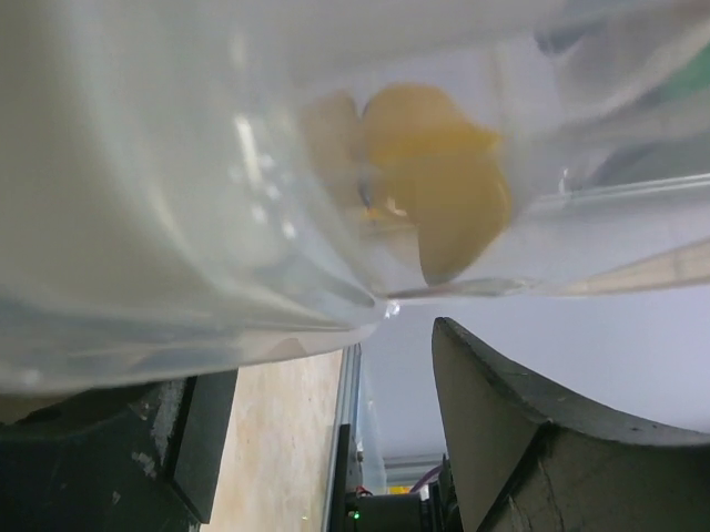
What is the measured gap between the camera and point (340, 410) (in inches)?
18.50

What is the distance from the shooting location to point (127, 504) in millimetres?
68

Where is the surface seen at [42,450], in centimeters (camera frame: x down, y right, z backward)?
(1.9, -3.3, -4.8)

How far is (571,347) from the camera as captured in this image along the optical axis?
26.59 inches

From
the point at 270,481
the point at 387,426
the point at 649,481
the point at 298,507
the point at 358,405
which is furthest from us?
the point at 387,426

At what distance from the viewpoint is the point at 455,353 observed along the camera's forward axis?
0.122 m

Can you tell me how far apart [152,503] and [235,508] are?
0.136 metres

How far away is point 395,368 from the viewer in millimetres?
703

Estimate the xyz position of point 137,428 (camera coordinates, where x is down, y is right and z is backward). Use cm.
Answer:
(2.5, -3.3, -7.1)

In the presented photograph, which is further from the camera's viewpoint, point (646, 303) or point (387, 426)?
point (387, 426)

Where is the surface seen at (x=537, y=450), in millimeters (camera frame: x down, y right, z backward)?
(28, 27, -73)

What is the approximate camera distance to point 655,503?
52 mm

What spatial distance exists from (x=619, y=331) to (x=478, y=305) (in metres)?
0.195

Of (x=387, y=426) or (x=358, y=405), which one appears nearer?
(x=358, y=405)

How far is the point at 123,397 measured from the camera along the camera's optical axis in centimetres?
8.1

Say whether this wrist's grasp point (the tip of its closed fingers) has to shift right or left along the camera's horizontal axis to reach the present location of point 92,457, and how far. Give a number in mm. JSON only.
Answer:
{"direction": "left", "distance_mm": 26}

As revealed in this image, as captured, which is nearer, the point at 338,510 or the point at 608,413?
the point at 608,413

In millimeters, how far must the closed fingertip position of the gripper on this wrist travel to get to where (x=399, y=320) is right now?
529

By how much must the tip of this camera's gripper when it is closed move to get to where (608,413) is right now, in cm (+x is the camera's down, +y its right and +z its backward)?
(0.4, 4.8, 7.1)

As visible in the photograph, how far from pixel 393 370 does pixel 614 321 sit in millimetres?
307

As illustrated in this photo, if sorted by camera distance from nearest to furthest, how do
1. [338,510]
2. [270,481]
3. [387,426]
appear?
1. [270,481]
2. [338,510]
3. [387,426]

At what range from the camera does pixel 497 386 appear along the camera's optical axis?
3.61 inches

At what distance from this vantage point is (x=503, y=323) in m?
0.667

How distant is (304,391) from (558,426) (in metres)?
0.287

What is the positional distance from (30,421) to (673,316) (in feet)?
2.471

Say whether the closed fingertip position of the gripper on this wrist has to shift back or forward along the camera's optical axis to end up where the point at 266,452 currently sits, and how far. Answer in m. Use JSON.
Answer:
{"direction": "forward", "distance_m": 0.095}

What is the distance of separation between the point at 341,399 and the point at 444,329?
1.196 ft
